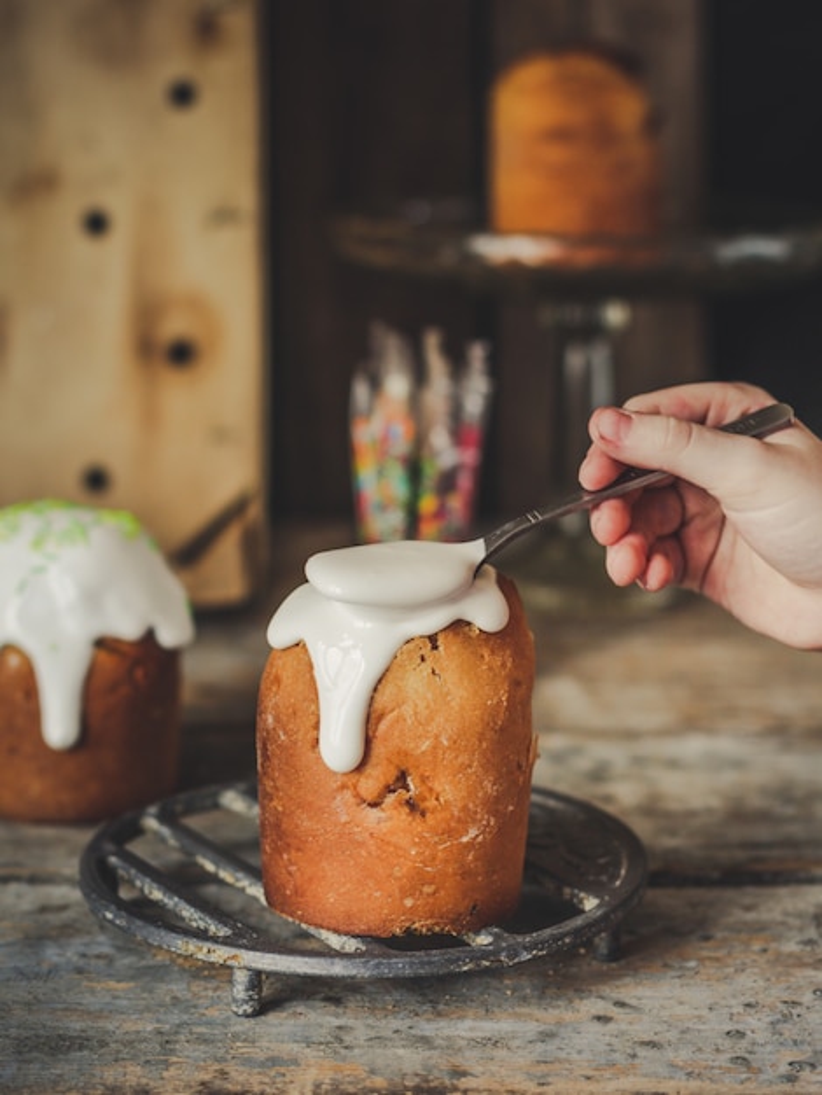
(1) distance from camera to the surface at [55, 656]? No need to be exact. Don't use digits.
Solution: eighty-five centimetres
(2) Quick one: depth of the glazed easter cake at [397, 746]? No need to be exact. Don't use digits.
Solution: seventy-two centimetres
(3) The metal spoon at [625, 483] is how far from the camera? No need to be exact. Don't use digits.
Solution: seventy-seven centimetres
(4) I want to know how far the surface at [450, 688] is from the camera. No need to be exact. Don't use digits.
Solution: seventy-two centimetres
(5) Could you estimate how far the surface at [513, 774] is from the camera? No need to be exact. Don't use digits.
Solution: seventy-four centimetres
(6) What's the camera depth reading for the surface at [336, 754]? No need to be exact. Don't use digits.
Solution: seventy-two centimetres
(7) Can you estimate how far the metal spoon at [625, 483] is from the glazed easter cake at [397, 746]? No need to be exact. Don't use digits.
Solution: eleven centimetres
